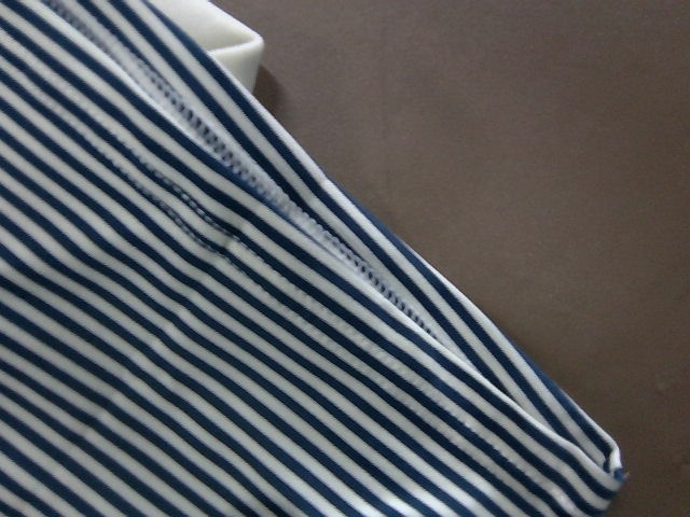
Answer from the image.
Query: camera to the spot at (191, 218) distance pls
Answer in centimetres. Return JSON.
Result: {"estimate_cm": 14.0}
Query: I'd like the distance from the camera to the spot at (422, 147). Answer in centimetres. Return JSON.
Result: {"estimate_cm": 14.8}
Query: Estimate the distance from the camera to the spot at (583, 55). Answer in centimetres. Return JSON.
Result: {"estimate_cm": 15.0}
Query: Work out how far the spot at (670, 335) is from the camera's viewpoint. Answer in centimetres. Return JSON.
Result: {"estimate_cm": 14.9}
